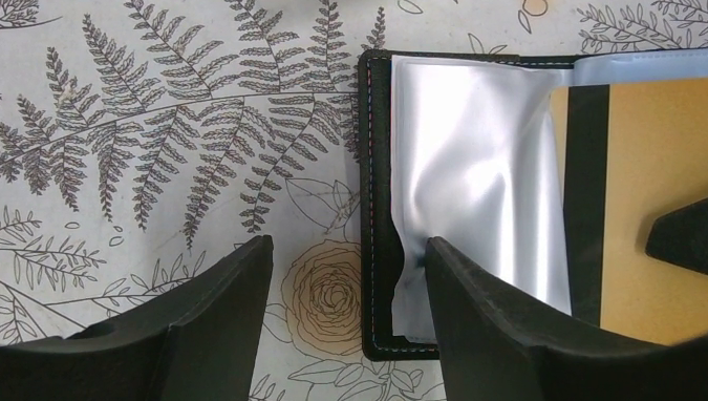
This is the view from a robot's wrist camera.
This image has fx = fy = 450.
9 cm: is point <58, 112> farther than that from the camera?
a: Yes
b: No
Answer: a: Yes
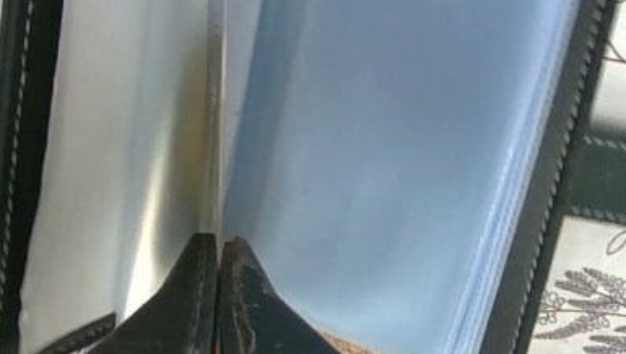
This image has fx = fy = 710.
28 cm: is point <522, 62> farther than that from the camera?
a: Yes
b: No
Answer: b: No
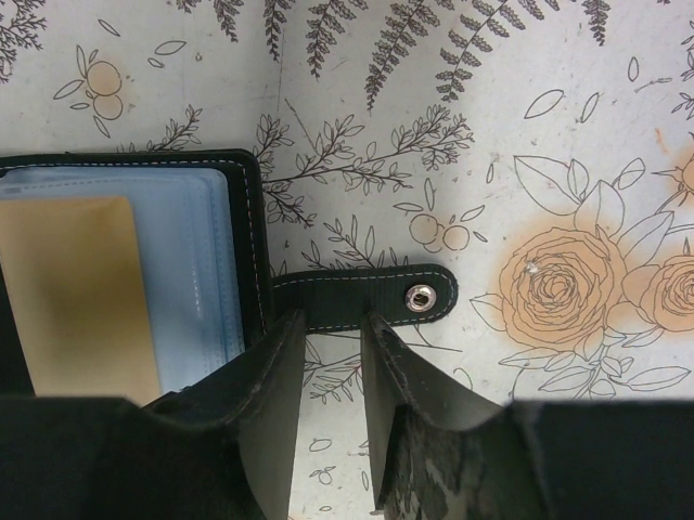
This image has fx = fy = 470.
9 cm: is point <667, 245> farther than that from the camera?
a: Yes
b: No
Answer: a: Yes
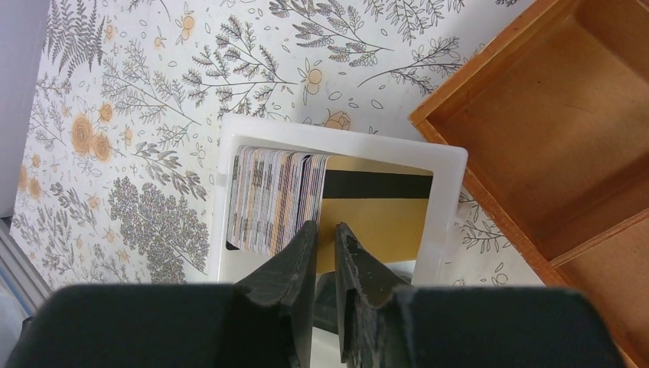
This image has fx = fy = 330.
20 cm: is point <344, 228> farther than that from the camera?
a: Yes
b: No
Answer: b: No
